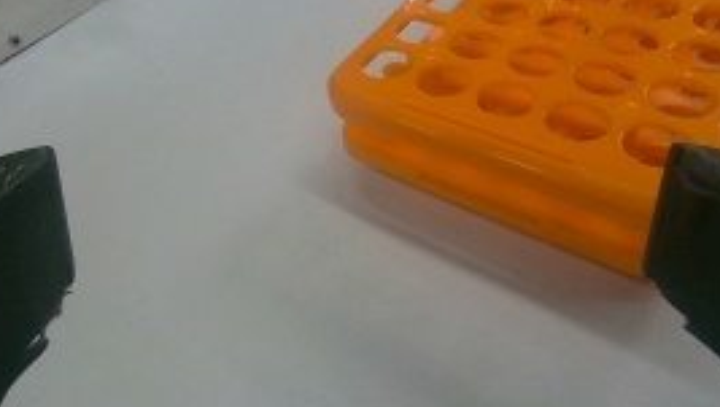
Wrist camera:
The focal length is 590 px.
The camera sees the point at (22, 281) at a depth of 7.2 centimetres.
Measured from the camera, the closer of the point at (268, 276) and the point at (613, 402) is the point at (613, 402).
Looking through the camera, the point at (144, 55) is about 32.2 centimetres away.
The z-distance from the camera to the point at (281, 351) is 19.4 centimetres.
The straight-line distance between the point at (22, 281) and the point at (281, 351) is 12.8 centimetres.
The distance between the lens and the point at (694, 394) is 17.2 centimetres.
